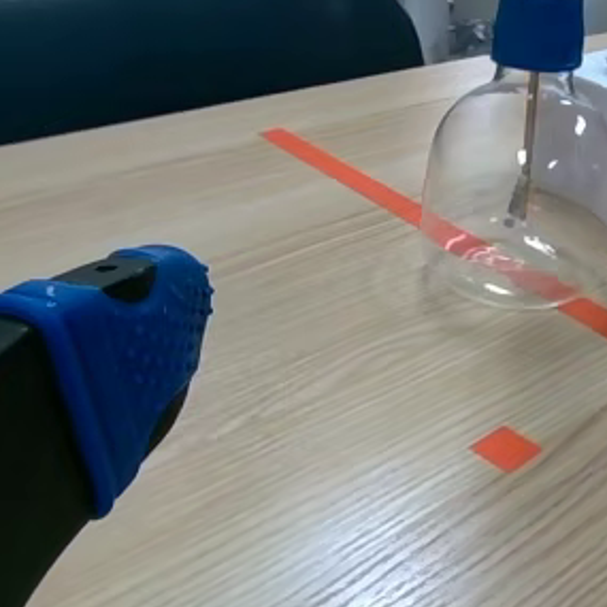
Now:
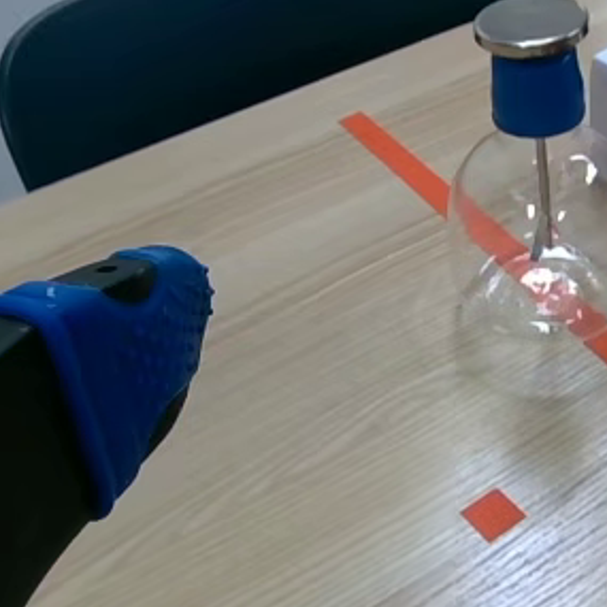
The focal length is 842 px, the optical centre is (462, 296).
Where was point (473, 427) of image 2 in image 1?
[464, 375]
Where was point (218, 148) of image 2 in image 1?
[126, 144]
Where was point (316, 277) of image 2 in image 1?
[259, 251]
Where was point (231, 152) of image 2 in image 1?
[141, 148]
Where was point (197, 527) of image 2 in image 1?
[153, 466]
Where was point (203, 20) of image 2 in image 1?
[109, 29]
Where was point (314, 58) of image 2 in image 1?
[220, 88]
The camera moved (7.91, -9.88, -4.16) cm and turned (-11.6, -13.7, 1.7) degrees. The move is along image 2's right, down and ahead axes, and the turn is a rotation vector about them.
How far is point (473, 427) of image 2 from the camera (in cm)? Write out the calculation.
Same point in image 1: (464, 375)
Lens distortion: small
Without the rotation = (464, 375) rotated by (11.6, 13.7, -1.7) degrees = (670, 200)
Parallax in y = 200 − 427 = -227 px
Pixels from centre = 200 − 296 = -96 px
Depth = (focal length × move down − pixels from centre × move ahead) ÷ parallax = (842 × (-9.88) − (-96) × (-4.16)) ÷ (-227) = (-8318.96 − 399.36) ÷ (-227) = -8718.32 ÷ (-227) = 38.4 cm
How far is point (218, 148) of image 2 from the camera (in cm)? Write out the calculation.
Same point in image 1: (126, 144)
Lens distortion: small
Without the rotation = (126, 144) rotated by (11.6, 13.7, -1.7) degrees = (325, -18)
Parallax in y = -18 − 148 = -166 px
Pixels from centre = -18 − 296 = -314 px
Depth = (focal length × move down − pixels from centre × move ahead) ÷ parallax = (842 × (-9.88) − (-314) × (-4.16)) ÷ (-166) = (-8318.96 − 1306.24) ÷ (-166) = -9625.2 ÷ (-166) = 58.0 cm
